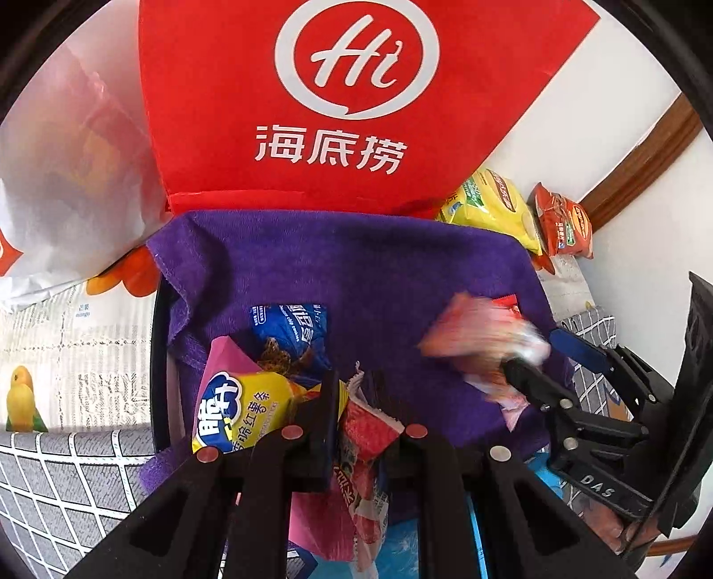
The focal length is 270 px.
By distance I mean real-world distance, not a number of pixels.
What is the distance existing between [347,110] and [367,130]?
2.0 centimetres

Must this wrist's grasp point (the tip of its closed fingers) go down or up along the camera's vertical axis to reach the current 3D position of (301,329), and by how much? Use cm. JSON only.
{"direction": "up", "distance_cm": 2.2}

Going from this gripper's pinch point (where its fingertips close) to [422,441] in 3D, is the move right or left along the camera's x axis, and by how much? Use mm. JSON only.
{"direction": "right", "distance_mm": 21}

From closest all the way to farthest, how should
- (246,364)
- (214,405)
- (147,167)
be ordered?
(214,405), (246,364), (147,167)

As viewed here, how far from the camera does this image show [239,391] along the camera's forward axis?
10.1 cm

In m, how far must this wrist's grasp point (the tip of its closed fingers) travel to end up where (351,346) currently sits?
0.058

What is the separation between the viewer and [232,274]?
18.5 centimetres

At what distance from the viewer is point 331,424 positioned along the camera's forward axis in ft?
0.265

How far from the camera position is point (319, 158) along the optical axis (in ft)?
0.507

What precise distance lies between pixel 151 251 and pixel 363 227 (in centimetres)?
15.6

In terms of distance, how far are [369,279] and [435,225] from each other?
78 mm

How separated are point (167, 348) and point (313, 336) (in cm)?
9.2

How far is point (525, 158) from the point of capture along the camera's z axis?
29.5cm

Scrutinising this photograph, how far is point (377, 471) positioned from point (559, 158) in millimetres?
483

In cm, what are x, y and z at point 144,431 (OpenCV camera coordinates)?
(-13.1, 7.8, 12.4)

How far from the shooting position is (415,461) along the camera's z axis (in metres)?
0.069

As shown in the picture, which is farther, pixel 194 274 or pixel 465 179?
pixel 465 179

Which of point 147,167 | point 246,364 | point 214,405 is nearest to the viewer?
point 214,405

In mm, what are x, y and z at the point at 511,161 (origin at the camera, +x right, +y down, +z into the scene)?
(231, -211, 302)

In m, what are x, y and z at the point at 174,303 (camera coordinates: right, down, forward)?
(-0.106, -0.003, 0.141)

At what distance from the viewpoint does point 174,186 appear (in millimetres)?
144

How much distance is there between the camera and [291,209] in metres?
0.189

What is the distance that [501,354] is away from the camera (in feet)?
0.476

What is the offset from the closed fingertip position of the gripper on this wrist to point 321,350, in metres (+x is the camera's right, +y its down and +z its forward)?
(-0.018, -0.008, 0.040)

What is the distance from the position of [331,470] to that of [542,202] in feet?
1.572

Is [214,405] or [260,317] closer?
[214,405]

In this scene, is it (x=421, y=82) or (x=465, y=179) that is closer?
(x=421, y=82)
